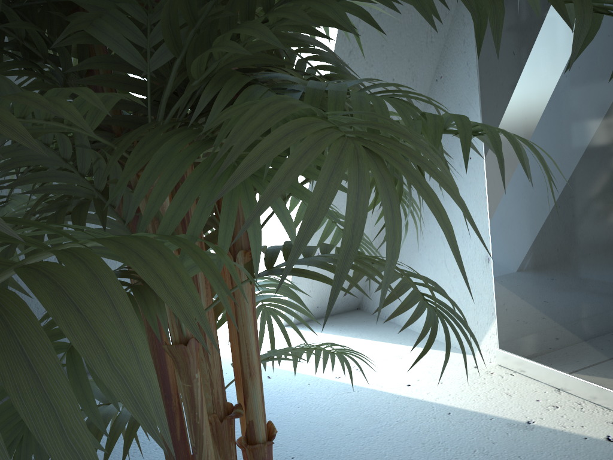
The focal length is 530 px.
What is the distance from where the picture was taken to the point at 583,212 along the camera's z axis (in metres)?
1.48

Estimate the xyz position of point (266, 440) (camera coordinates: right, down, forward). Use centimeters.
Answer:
(-4, 23, 59)

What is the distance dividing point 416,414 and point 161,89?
4.48 feet

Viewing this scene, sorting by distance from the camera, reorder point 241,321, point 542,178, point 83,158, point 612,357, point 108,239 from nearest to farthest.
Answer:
point 108,239 < point 83,158 < point 241,321 < point 612,357 < point 542,178

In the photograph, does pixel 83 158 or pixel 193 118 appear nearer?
pixel 193 118

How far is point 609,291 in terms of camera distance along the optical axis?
144 cm

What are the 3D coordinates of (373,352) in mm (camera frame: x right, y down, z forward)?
(271, 497, 2154)

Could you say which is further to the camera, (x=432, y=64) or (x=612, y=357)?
(x=432, y=64)

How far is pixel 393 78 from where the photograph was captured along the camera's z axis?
1.92 metres

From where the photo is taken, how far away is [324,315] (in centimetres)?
273

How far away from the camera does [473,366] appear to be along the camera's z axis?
1896mm

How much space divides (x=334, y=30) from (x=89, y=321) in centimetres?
168

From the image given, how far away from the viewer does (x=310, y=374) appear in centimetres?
200

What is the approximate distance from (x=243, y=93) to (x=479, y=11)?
180 mm

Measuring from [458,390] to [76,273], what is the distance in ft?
5.51

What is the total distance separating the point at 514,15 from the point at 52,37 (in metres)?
1.49

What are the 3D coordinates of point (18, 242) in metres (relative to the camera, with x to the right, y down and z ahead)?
(-0.14, 0.01, 0.25)

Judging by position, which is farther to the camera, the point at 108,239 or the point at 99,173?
the point at 99,173

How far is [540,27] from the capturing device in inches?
59.8

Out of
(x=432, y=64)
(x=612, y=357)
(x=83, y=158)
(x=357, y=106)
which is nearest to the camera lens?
(x=357, y=106)

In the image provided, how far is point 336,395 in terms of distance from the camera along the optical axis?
1793 mm

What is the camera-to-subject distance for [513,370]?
1.82 metres

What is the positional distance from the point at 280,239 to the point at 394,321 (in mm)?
662
